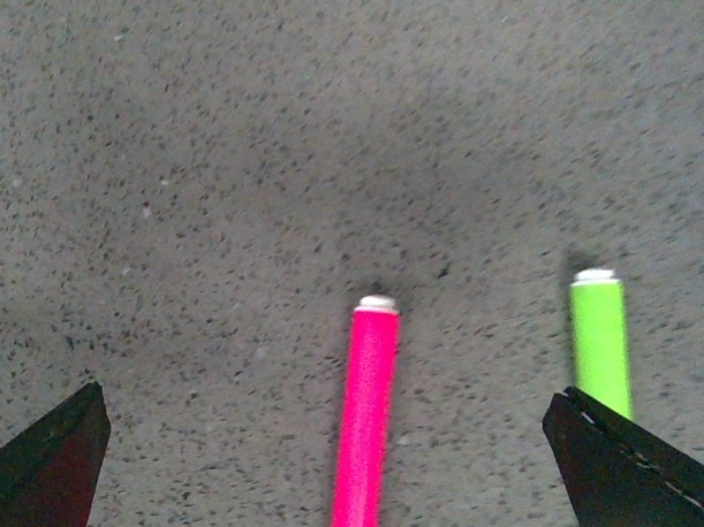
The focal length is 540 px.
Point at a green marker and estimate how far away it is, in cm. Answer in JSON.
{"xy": [601, 352], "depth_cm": 17.2}
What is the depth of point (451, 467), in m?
0.180
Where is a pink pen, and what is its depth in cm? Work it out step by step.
Location: (373, 328)
Opposite edges: (339, 445), (384, 450)
Size in the image = √((384 − 339)² + (450 − 445)²) = 45 px
Actual size ≈ 1.5 cm
Distance from the camera = focal length × actual size ÷ size in the image = 540 × 1.5 ÷ 45 = 18.0 cm
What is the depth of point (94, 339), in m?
0.192
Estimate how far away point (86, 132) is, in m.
0.203
